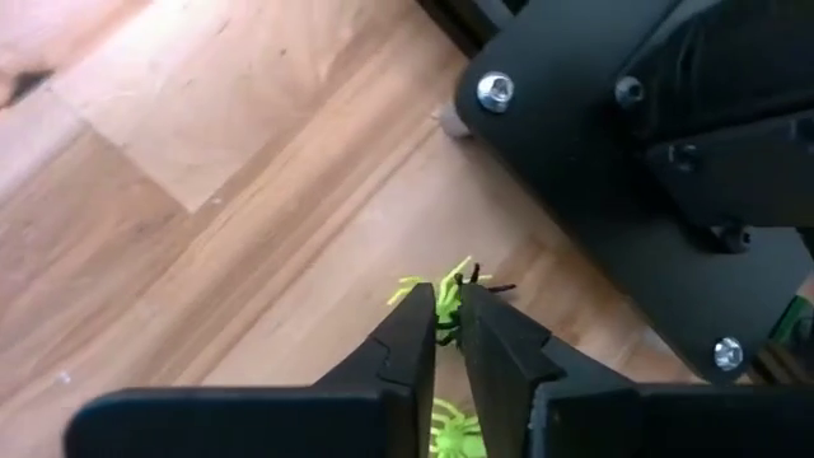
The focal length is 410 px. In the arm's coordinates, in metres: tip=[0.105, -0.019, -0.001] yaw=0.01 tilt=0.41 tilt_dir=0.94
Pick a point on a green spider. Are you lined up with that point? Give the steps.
Green spider: pixel (455, 439)
Where the gripper would land: (435, 287)
Offset right in the picture ≈ 0.006 m
Offset up in the picture ≈ -0.046 m
Picture right, in the arm's axes = (cos(yaw), sin(yaw)) = (cos(0.01), sin(0.01)) = (1.000, 0.010)
Picture up, in the arm's axes = (-sin(yaw), cos(yaw)) = (-0.010, 1.000)
Move = offset right * picture right + offset up * picture up = 0.006 * (1.000, 0.010) + (-0.046) * (-0.010, 1.000) = (0.006, -0.046) m
New position = tip + move = (0.105, -0.019) + (0.006, -0.046) = (0.111, -0.065) m
Length of the move = sqrt(0.006^2 + (-0.046)^2) = 0.046 m
Lined up (within 0.02 m)? 0.046 >= 0.02, so no
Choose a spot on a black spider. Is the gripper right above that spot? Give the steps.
Black spider: pixel (450, 326)
Where the gripper would land: (435, 287)
Offset right in the picture ≈ 0.004 m
Offset up in the picture ≈ -0.011 m
Picture right, in the arm's axes = (cos(yaw), sin(yaw)) = (cos(0.01), sin(0.01)) = (1.000, 0.010)
Picture up, in the arm's axes = (-sin(yaw), cos(yaw)) = (-0.010, 1.000)
Move = offset right * picture right + offset up * picture up = 0.004 * (1.000, 0.010) + (-0.011) * (-0.010, 1.000) = (0.004, -0.011) m
New position = tip + move = (0.105, -0.019) + (0.004, -0.011) = (0.109, -0.030) m
Length of the move = sqrt(0.004^2 + (-0.011)^2) = 0.012 m
Lined up (within 0.02 m)? 0.012 < 0.02, so yes
